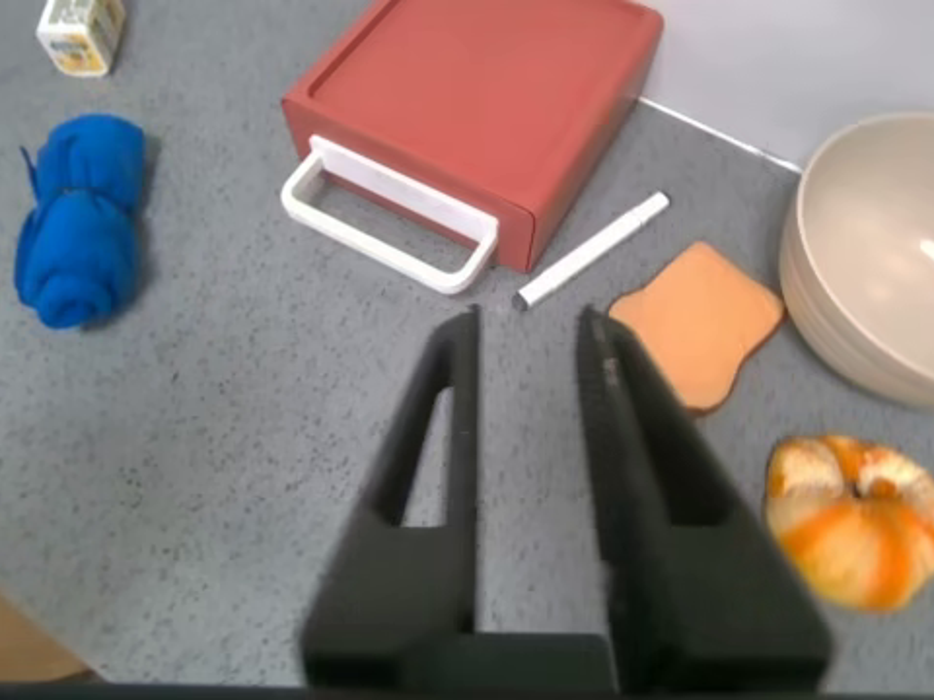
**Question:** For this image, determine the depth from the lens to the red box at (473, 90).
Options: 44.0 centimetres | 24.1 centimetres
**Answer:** 44.0 centimetres

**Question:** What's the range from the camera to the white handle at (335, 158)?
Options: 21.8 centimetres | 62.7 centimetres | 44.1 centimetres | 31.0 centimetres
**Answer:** 44.1 centimetres

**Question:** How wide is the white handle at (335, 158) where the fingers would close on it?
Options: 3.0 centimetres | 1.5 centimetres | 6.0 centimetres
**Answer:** 6.0 centimetres

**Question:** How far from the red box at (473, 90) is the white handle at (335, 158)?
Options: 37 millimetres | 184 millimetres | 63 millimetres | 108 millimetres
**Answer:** 108 millimetres

